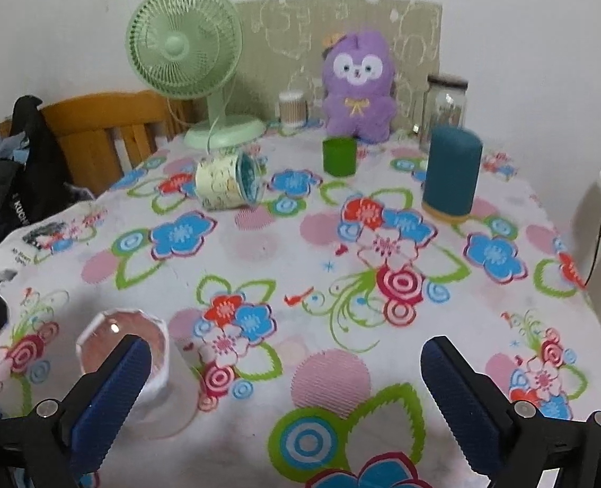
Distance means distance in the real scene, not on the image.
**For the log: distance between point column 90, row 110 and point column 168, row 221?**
25.4 inches

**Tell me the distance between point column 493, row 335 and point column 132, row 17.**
26.6 inches

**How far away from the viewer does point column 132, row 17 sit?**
16.0 inches

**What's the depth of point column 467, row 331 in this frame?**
9.7 inches

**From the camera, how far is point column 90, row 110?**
28.8 inches

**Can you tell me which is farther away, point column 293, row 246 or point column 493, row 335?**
Point column 293, row 246

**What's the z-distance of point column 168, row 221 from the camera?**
15.7 inches

